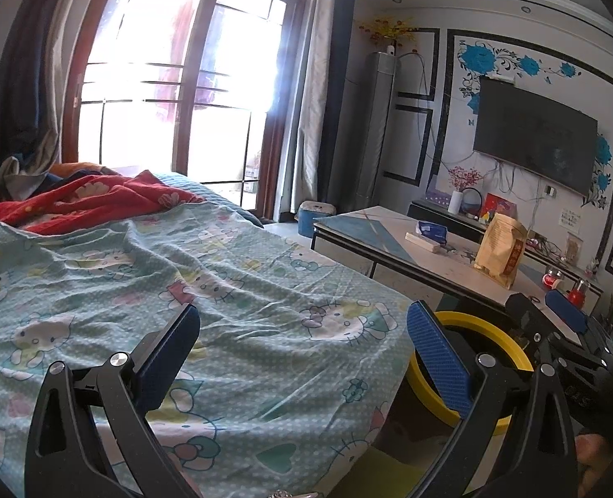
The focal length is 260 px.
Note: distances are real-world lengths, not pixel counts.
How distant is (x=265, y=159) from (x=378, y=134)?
109.0 centimetres

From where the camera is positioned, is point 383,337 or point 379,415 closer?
point 379,415

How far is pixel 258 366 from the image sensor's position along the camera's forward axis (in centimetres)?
21.9

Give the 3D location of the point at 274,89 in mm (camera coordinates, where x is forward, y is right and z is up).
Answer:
(1820, -264, 1331)

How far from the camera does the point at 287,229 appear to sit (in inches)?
87.30

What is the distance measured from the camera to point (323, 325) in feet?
0.95

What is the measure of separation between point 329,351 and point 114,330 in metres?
0.23

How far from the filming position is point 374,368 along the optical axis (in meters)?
0.23

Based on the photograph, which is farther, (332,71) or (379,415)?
(332,71)

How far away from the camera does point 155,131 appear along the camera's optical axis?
1.37 meters

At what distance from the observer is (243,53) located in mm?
1528

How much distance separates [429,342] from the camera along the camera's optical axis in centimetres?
8.9

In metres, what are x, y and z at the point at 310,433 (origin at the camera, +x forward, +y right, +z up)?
(0.160, 0.004, -0.143)

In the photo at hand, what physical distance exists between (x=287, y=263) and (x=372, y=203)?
7.540 feet

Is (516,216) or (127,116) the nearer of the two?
(127,116)

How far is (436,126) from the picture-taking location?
205.4 cm

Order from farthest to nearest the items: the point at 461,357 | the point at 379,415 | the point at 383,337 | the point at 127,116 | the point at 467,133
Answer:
1. the point at 467,133
2. the point at 127,116
3. the point at 383,337
4. the point at 379,415
5. the point at 461,357

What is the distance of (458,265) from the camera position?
0.90 m

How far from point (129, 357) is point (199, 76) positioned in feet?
6.44

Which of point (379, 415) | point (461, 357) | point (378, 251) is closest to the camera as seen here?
point (461, 357)

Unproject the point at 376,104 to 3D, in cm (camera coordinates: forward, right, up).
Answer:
(206.7, 66.6, 135.4)

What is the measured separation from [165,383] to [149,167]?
5.984 ft

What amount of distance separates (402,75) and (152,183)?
8.755ft
